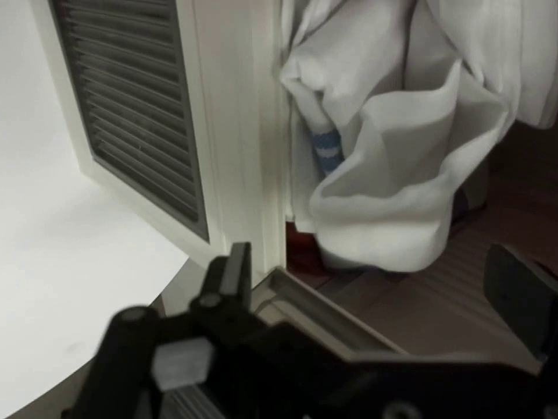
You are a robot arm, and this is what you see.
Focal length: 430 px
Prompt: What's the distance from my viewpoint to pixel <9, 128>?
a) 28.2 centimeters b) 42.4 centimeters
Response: b)

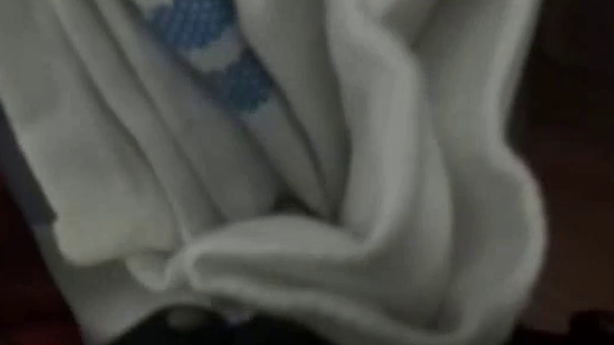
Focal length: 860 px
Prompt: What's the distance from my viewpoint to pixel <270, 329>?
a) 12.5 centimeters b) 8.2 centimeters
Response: a)

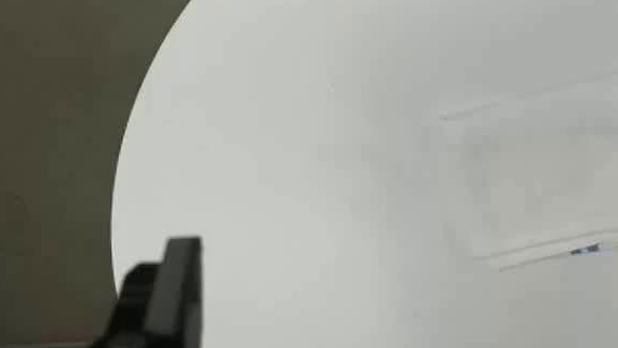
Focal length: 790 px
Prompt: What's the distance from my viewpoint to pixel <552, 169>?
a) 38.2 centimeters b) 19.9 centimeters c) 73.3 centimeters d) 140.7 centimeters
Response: c)

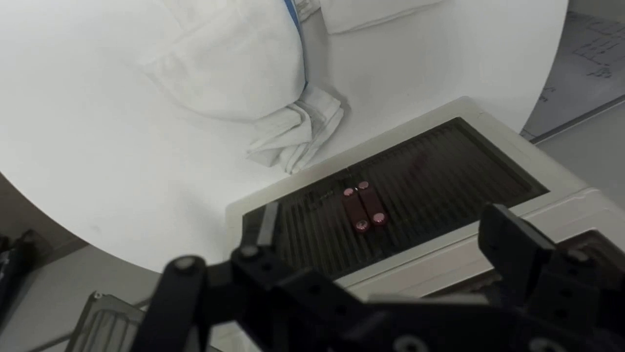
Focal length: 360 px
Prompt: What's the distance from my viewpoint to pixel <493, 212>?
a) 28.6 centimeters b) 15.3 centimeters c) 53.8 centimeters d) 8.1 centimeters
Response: b)

